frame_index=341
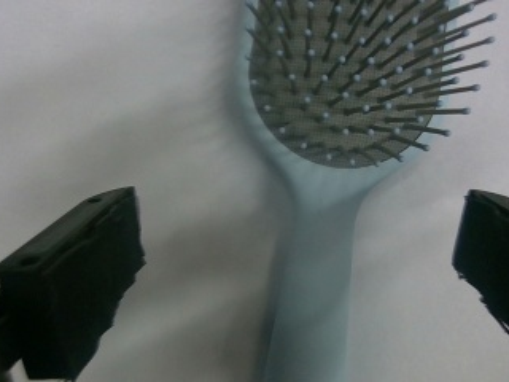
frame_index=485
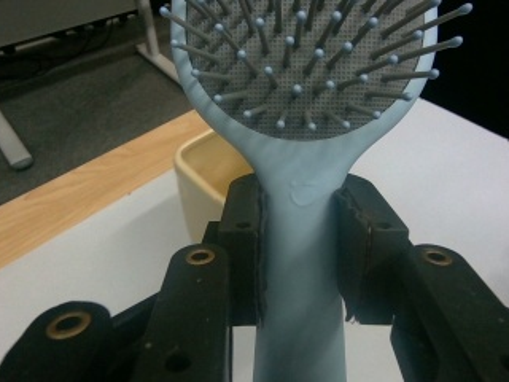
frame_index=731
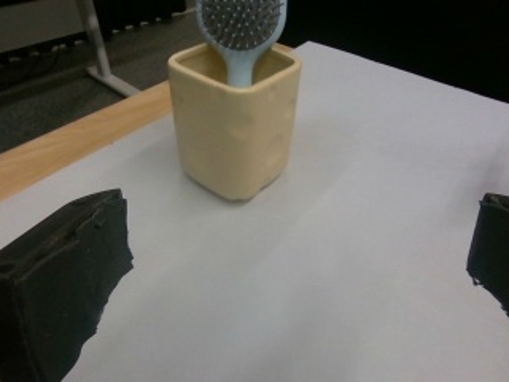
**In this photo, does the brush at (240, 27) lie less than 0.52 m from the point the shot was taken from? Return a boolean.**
True

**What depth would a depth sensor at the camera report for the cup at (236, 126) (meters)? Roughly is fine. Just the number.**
0.25

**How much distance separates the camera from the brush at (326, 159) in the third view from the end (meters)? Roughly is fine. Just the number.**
0.10

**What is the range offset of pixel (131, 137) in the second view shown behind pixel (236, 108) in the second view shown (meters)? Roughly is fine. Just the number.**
1.33

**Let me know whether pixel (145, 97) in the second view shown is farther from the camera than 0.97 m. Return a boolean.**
True

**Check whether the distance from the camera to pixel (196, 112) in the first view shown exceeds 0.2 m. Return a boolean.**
False

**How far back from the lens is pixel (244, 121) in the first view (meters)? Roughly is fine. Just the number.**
0.13

